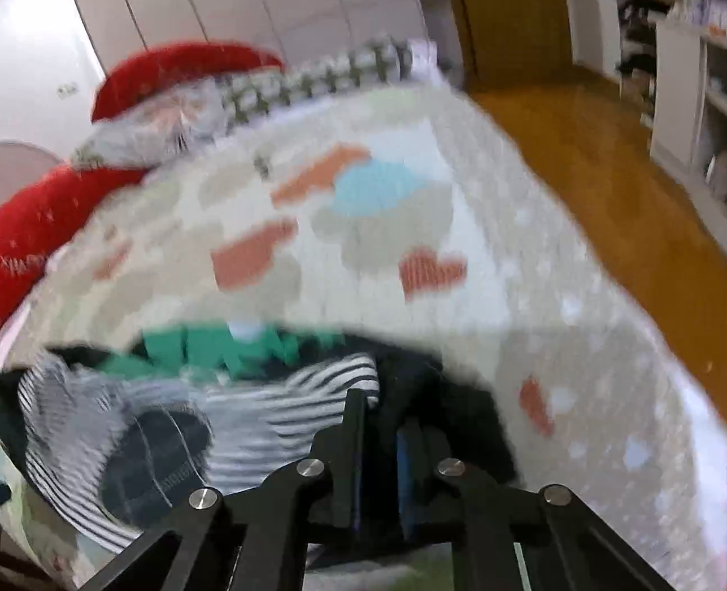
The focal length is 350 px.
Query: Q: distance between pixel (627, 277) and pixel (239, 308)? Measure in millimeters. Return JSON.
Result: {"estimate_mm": 990}
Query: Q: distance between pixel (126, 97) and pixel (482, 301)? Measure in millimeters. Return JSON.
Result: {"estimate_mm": 975}
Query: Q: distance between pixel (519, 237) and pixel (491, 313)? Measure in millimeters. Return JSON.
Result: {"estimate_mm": 75}
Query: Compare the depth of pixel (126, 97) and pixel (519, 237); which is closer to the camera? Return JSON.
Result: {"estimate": "pixel (519, 237)"}
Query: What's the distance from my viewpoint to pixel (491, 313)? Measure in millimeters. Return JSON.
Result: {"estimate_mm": 189}
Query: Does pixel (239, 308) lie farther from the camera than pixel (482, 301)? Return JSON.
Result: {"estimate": true}
